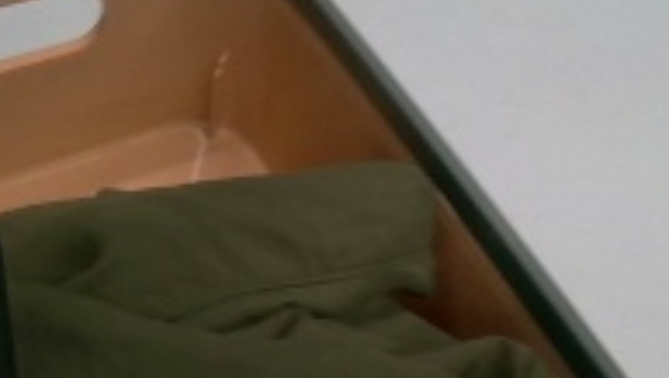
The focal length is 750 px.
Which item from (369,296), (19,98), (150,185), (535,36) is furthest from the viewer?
(535,36)

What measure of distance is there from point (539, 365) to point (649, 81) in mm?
255

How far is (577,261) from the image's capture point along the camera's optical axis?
300 mm

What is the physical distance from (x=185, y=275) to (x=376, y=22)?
230 mm

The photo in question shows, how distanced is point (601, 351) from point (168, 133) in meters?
0.18

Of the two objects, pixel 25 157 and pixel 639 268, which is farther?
pixel 639 268

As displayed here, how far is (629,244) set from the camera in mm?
309

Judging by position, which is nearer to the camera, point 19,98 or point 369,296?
point 369,296

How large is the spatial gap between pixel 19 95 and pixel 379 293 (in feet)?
0.47

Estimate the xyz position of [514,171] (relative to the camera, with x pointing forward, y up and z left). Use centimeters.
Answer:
(32.0, 0.7, -7.6)

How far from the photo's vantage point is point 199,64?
0.27m

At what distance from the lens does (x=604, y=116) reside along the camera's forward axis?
348mm

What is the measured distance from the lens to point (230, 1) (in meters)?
0.25

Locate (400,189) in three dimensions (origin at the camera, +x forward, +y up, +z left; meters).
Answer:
(0.184, 0.000, -0.016)

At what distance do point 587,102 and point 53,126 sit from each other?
23.4 centimetres

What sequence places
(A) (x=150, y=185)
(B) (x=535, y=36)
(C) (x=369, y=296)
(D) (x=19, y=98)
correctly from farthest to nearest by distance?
(B) (x=535, y=36) → (A) (x=150, y=185) → (D) (x=19, y=98) → (C) (x=369, y=296)

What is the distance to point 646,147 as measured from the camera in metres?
0.34

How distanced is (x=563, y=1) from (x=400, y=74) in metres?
0.11

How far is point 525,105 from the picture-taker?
1.124 ft

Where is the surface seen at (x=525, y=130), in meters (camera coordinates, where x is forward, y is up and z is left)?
(0.335, 0.026, -0.084)

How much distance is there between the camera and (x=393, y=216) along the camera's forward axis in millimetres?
181

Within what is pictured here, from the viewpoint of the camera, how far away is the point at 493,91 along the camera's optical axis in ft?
1.13

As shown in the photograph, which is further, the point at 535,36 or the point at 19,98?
the point at 535,36
